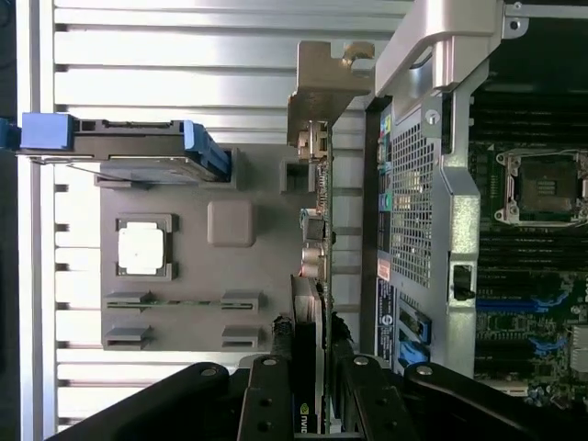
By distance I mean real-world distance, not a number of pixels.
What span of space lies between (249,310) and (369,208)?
0.151 metres

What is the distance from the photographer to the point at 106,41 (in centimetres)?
36.1

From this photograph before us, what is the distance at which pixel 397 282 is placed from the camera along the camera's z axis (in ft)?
0.963

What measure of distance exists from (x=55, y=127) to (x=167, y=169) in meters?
0.068

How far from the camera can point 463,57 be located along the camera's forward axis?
20.1cm

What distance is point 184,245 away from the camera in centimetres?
35.9

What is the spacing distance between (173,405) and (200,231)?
284 millimetres

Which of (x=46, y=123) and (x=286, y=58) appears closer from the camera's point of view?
(x=46, y=123)

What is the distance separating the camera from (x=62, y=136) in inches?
7.99

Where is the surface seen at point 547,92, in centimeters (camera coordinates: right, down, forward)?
(24.6, -12.8, 34.6)

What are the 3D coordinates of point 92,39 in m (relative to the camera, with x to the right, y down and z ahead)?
(-0.202, -0.186, 0.361)

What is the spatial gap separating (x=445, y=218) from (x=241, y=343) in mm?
227

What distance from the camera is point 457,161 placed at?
0.214 m

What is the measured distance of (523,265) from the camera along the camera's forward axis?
0.353 m

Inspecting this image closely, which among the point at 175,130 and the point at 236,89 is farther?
the point at 236,89

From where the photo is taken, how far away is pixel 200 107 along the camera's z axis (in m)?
0.363

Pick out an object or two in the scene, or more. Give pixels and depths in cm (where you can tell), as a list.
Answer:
- gpu (312,275)
- grey tray (184,275): 36.0 cm

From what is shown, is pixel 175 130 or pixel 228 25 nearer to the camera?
pixel 175 130
